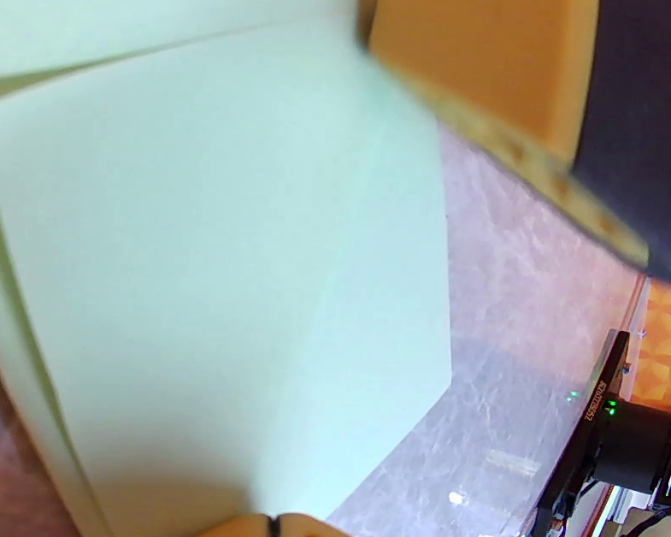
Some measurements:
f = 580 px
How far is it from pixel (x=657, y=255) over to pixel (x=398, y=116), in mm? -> ~54 millimeters
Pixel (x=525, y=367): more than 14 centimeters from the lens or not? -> yes
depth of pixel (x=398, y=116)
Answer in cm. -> ~10.5 centimeters
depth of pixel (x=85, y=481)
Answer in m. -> ~0.064 meters
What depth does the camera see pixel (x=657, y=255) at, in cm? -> ~7.9 centimeters
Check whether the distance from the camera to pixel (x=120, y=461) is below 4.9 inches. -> yes
